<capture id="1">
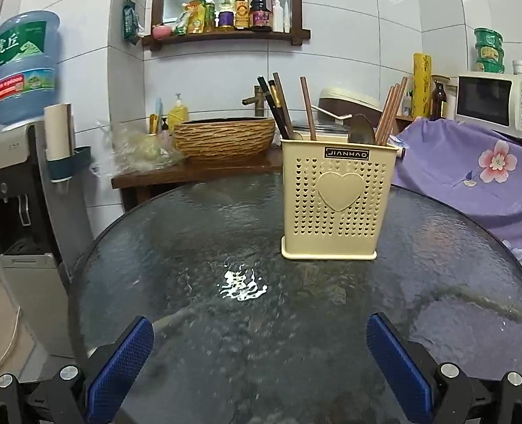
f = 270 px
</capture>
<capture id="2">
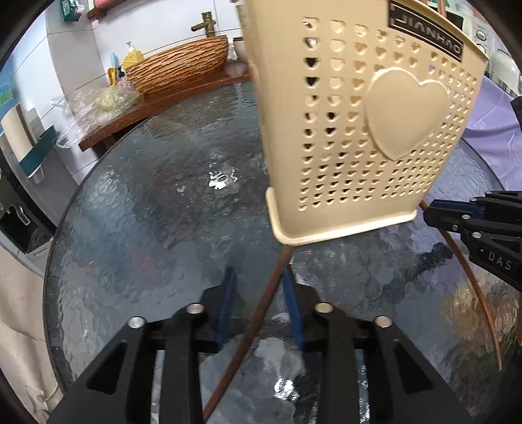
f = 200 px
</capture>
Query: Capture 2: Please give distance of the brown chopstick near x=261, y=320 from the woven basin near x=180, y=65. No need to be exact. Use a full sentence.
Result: The distance separating the brown chopstick near x=261, y=320 and the woven basin near x=180, y=65 is roughly 632mm.
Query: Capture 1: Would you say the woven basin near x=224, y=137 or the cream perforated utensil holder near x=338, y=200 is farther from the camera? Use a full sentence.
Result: From the camera's viewpoint, the farther of the woven basin near x=224, y=137 and the cream perforated utensil holder near x=338, y=200 is the woven basin.
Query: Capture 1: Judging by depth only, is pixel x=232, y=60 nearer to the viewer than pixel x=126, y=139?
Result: No
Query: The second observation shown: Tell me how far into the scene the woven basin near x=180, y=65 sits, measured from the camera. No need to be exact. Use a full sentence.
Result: Seen from the camera, the woven basin near x=180, y=65 lies at a depth of 414mm.
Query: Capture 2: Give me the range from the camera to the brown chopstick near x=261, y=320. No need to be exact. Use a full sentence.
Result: The brown chopstick near x=261, y=320 is at a depth of 114mm.
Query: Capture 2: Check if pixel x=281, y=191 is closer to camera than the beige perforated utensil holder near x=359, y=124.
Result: No
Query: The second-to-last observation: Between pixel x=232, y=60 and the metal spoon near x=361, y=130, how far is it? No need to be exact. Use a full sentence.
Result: The distance from the metal spoon near x=361, y=130 to pixel x=232, y=60 is 1024mm.
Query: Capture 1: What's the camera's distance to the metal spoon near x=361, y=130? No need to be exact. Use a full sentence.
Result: The depth at the metal spoon near x=361, y=130 is 326mm.
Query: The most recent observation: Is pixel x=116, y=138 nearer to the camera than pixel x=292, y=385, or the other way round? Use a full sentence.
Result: Comparing pixel x=292, y=385 with pixel x=116, y=138, the nearer to the camera is pixel x=292, y=385.
